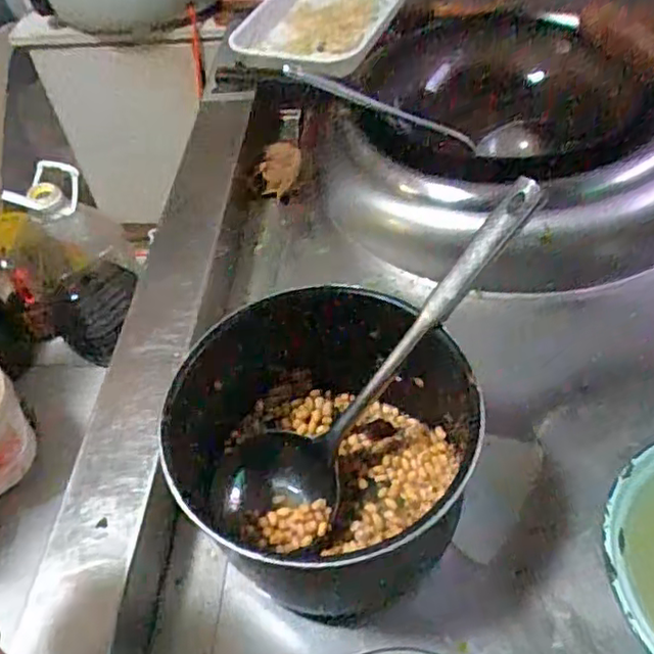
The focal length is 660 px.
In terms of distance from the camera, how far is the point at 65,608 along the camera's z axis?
0.512 meters

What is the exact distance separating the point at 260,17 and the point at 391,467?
0.806m

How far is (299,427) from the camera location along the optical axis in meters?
0.623

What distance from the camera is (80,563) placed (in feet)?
1.753

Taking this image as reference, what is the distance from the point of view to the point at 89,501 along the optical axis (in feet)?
1.863

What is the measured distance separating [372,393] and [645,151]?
1.412ft

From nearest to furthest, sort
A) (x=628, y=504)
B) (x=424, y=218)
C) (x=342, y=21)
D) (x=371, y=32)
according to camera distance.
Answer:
(x=628, y=504)
(x=424, y=218)
(x=371, y=32)
(x=342, y=21)

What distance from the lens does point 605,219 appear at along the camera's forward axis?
0.713m

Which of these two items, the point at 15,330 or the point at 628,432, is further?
the point at 15,330

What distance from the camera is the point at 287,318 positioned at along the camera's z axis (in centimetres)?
57.5

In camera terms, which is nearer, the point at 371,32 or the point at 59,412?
the point at 371,32

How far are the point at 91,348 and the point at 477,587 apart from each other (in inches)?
53.31

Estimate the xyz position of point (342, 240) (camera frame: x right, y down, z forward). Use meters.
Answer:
(0.020, -0.108, 0.827)

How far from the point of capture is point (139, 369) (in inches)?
25.85

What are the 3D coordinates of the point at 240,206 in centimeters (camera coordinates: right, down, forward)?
(-12.7, -17.7, 97.6)

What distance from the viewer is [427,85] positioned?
92.0cm

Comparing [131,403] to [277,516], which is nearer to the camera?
[277,516]

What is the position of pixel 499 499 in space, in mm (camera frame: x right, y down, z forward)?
(152, 152, 583)

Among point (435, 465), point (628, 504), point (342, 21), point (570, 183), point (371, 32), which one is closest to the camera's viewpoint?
point (628, 504)

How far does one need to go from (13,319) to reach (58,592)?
1.260 meters

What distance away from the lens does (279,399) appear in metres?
0.617

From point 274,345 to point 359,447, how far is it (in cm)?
12.3

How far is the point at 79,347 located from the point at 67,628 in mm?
1239
